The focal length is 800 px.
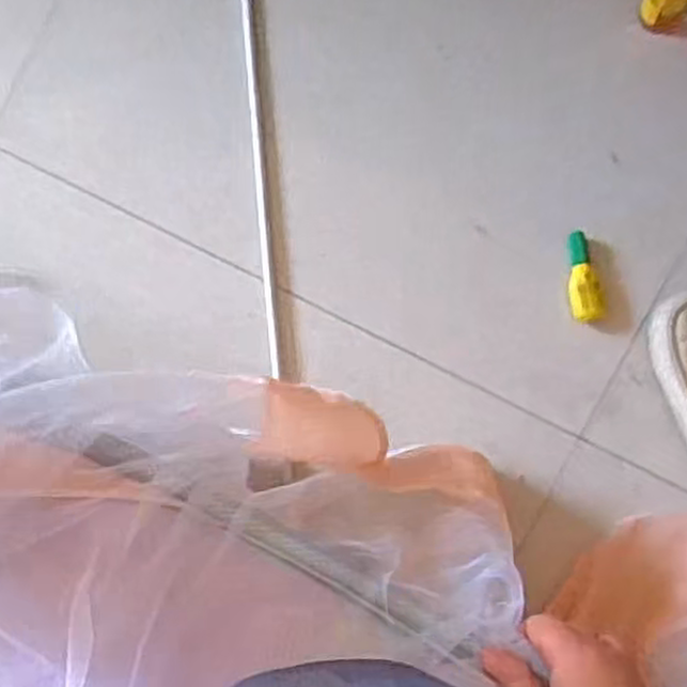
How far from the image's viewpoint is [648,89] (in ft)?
3.276

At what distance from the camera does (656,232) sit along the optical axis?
0.946 metres

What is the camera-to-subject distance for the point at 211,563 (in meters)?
0.447

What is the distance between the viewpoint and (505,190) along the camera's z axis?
990mm

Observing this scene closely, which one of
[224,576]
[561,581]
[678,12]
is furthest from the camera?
[678,12]

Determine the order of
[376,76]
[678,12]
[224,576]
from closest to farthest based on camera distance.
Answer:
[224,576]
[678,12]
[376,76]

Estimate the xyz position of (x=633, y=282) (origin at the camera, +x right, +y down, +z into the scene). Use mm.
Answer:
(311, -55, 926)

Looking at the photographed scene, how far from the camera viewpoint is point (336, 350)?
92.9 cm

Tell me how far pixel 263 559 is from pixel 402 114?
2.319 feet

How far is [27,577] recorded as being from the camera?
1.438 feet

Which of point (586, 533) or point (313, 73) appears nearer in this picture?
point (586, 533)

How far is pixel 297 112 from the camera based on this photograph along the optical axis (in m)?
1.048

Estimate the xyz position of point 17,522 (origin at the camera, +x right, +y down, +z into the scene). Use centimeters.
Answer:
(-19.0, 10.5, 44.1)

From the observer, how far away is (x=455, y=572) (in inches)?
20.49

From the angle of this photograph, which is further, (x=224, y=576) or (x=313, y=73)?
(x=313, y=73)

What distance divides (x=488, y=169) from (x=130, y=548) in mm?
703

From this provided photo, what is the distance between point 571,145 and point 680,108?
0.405ft

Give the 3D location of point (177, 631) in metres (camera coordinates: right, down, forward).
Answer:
(-0.094, 0.164, 0.426)

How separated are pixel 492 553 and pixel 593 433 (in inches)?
16.01

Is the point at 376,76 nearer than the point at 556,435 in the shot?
No

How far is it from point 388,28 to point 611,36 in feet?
0.819

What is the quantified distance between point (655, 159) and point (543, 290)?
19.5cm

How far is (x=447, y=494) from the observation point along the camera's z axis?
685mm
